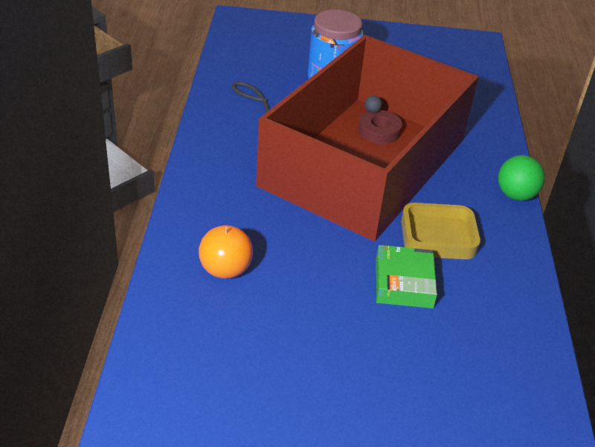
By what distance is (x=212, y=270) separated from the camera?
1.047m

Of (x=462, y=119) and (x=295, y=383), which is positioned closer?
(x=295, y=383)

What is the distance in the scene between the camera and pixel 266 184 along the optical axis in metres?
1.208

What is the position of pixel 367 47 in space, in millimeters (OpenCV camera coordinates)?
(113, -284, 1341)

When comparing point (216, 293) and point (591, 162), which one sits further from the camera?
point (591, 162)

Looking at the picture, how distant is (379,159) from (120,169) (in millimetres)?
1295

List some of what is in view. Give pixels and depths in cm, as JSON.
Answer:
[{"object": "ball", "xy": [373, 103], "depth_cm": 132.9}]

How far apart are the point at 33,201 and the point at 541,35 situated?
7.846ft

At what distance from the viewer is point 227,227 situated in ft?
3.473

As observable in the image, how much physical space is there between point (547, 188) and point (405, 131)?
129.8cm

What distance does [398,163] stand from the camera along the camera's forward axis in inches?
43.08

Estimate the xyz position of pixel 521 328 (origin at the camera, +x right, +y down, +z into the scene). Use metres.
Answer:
(0.282, 0.133, 1.047)

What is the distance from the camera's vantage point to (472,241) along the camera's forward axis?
1.150 metres

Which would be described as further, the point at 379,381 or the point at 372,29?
the point at 372,29

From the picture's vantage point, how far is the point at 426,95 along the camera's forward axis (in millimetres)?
1329

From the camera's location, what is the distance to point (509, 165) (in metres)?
1.209

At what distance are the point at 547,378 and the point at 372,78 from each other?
0.595 m

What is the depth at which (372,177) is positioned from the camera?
1.088 m
